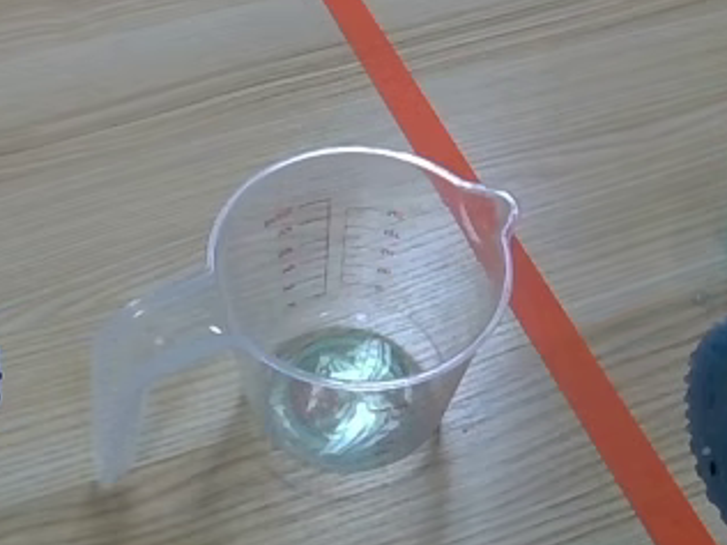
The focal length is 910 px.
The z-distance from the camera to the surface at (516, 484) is 33.3 cm.
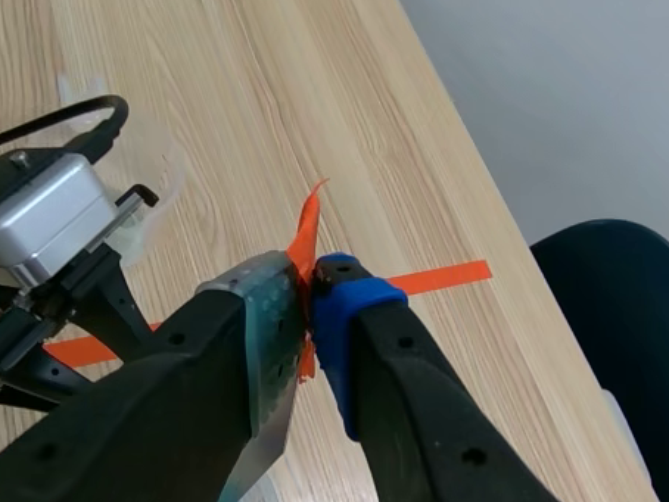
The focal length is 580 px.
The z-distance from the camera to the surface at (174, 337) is 9.0 cm.
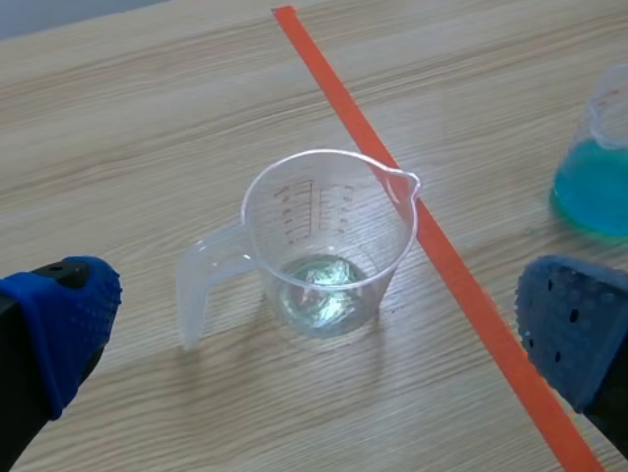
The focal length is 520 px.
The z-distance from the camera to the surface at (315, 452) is 29.0 cm.
